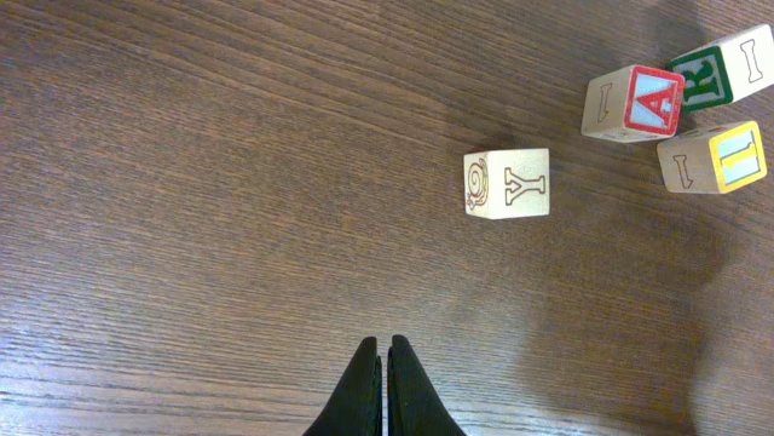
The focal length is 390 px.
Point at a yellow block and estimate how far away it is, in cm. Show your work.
Location: (718, 158)
Edge pixels: (706, 128), (718, 194)
Size in pixels = √((718 - 706)² + (194 - 128)²) = 67 px
Actual size ≈ 3.4 cm
Distance from the camera = focal length × actual size / size in pixels = 390 × 3.4 / 67 = 19.8 cm
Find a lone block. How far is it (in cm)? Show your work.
Location: (506, 182)
Edge pixels: (465, 185), (550, 182)
Size in pixels = √((550 - 465)² + (185 - 182)²) = 85 px
Actual size ≈ 3.9 cm
Distance from the camera = focal length × actual size / size in pixels = 390 × 3.9 / 85 = 17.9 cm
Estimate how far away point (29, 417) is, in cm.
17.6
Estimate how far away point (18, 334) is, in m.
0.173
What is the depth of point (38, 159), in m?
0.168
